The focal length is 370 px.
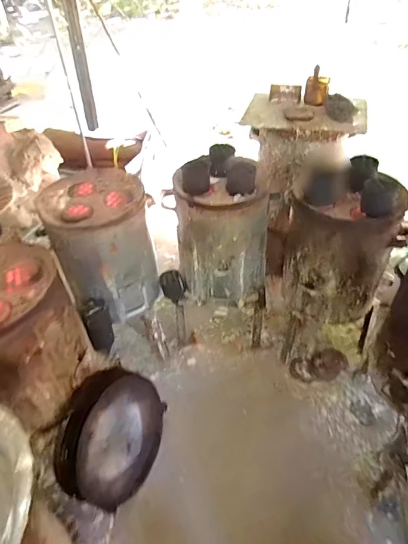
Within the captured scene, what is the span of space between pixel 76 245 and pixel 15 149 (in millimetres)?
1663

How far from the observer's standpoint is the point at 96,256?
51.18 inches

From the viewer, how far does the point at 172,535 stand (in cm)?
140.0

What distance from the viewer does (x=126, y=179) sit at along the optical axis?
143.4cm

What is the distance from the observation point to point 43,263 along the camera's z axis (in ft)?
3.691

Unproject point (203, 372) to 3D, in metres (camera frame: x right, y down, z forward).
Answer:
(-0.004, 0.466, 1.724)

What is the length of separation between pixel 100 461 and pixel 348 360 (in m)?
1.139

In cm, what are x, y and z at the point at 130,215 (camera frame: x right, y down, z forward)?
(-25.2, -19.3, 127.1)

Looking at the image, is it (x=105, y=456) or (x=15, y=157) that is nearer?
(x=105, y=456)

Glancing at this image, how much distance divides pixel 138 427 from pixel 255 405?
499mm

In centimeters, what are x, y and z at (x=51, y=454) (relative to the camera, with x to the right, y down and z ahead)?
(-50.7, 60.9, 123.9)

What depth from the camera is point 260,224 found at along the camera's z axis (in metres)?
1.428

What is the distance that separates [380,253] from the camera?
126.2 cm

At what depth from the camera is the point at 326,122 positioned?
142.8cm

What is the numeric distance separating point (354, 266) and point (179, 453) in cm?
102.6

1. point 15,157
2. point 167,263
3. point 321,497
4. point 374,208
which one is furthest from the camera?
point 15,157

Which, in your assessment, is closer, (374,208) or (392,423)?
(374,208)

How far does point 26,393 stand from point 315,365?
1.206 meters

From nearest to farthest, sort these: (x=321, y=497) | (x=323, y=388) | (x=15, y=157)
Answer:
1. (x=321, y=497)
2. (x=323, y=388)
3. (x=15, y=157)

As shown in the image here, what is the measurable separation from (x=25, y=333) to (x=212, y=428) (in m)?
0.943

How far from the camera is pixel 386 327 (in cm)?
116.1

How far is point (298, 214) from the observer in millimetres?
1292
